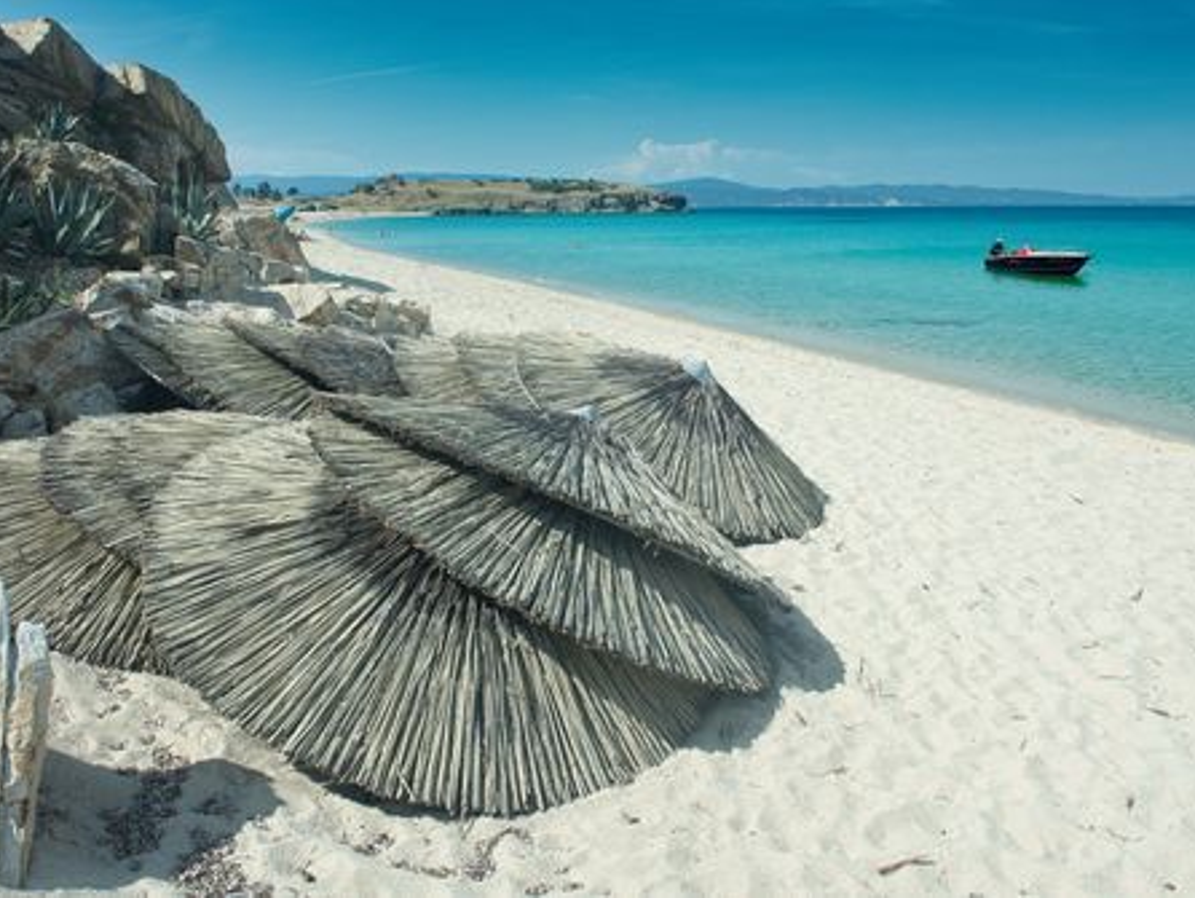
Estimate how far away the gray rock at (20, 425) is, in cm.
494.9
